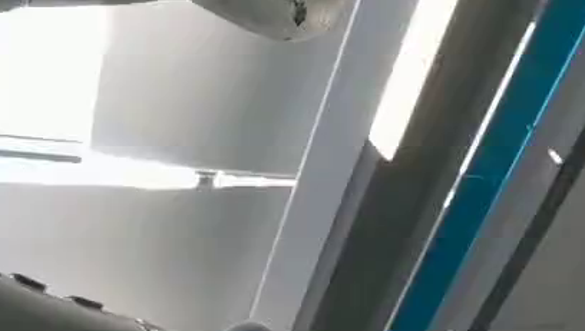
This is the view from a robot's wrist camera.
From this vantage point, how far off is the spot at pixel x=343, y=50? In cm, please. 246.3 centimeters
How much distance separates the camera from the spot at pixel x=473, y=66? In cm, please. 231.0 centimeters
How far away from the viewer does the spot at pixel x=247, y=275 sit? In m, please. 2.974 meters
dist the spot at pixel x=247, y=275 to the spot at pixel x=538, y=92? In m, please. 1.648 meters
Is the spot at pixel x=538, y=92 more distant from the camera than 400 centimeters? no
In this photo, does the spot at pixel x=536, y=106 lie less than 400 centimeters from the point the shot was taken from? yes
